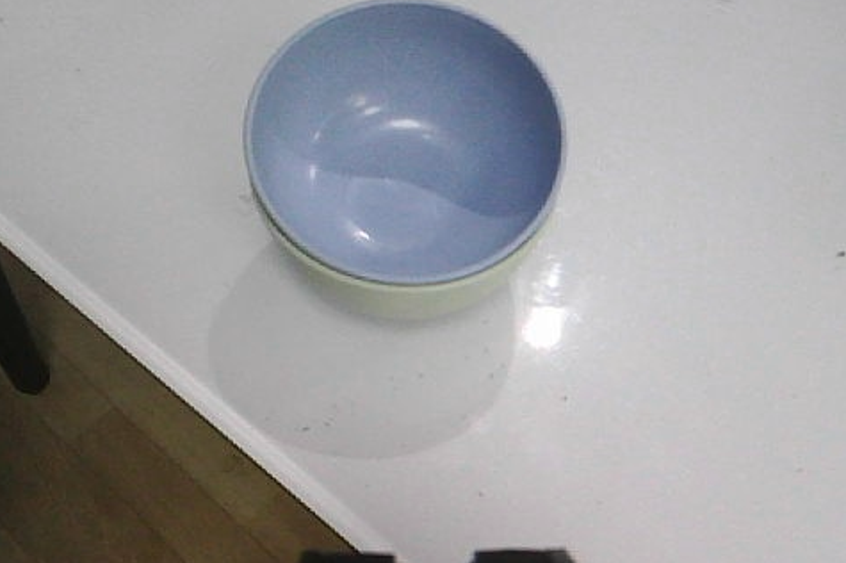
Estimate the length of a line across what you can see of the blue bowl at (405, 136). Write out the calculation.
Actual span ≈ 13.4 cm
Edge pixels: (244, 142), (561, 142)
Apparent span = 561 - 244 = 317 px
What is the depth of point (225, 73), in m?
0.484
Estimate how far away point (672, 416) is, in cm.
39.1
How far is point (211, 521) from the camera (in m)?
1.134
